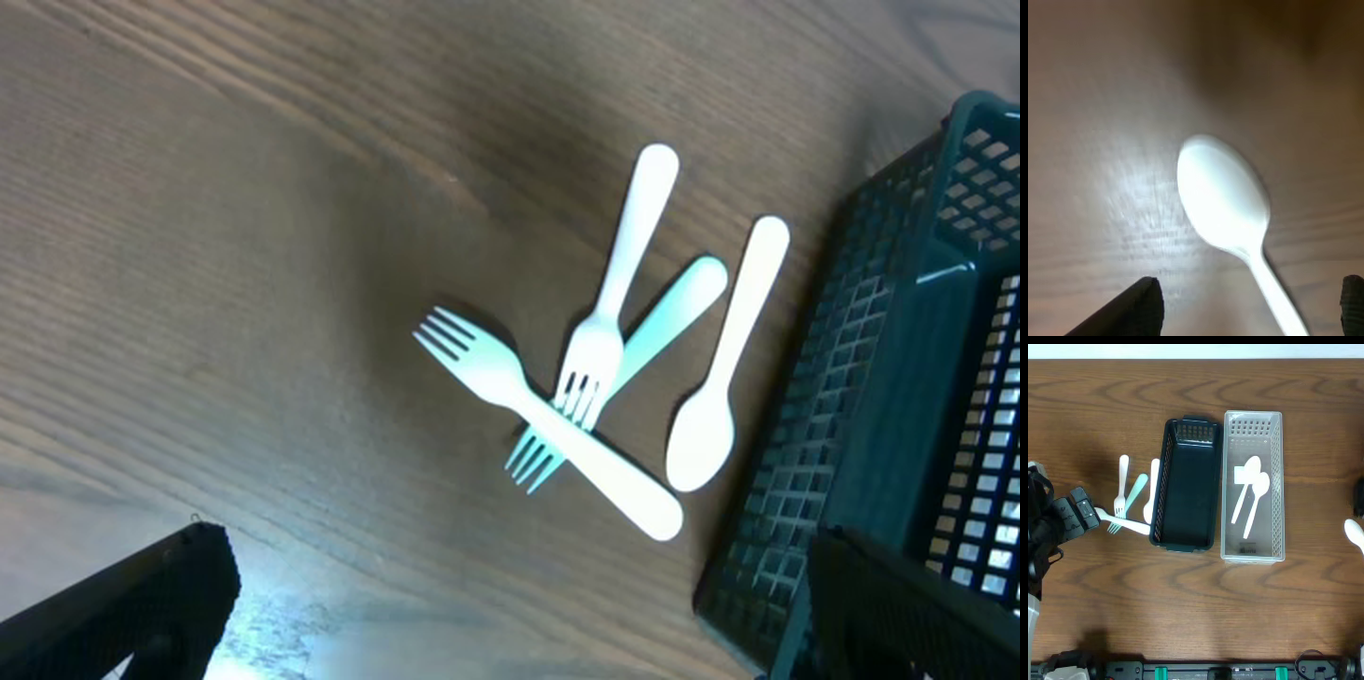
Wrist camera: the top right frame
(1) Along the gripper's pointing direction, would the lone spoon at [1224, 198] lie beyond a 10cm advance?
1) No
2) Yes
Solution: 1) No
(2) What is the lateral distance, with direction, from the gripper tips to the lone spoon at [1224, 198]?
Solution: left by 0.4in
